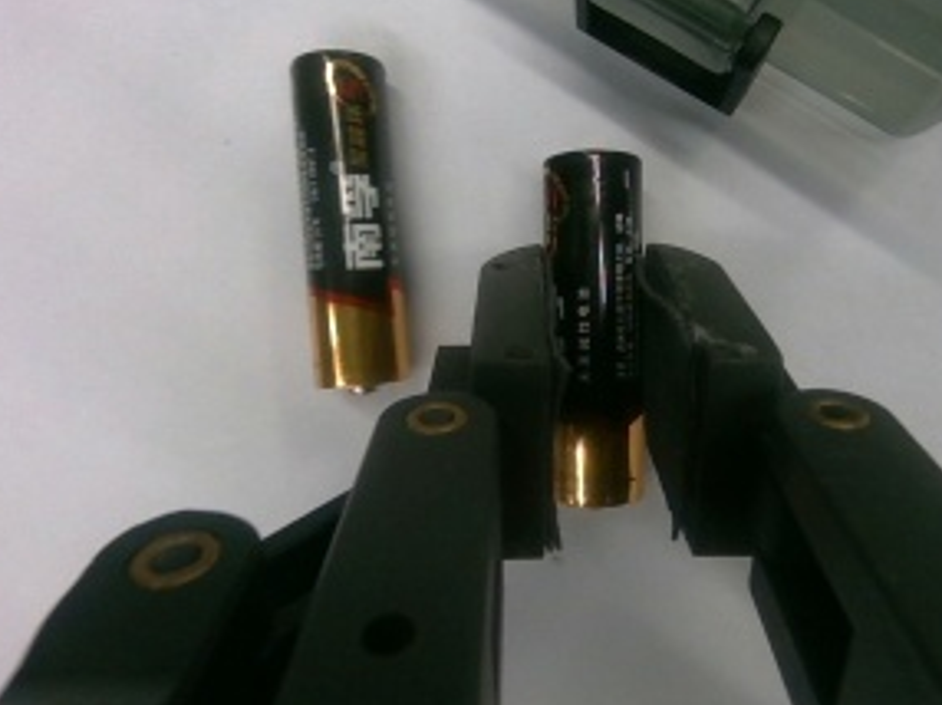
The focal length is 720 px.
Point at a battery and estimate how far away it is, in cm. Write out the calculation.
Position in the image: (337, 77)
Opposite edges: (337, 49), (363, 391)
Span in the image = √((363 - 337)² + (391 - 49)²) = 343 px
True span ≈ 5.0 cm
Distance from the camera = focal length × true span / span in the image = 720 × 5.0 / 343 = 10.5 cm
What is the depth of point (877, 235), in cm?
10.6
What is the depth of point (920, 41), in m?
0.070
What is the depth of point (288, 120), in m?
0.116
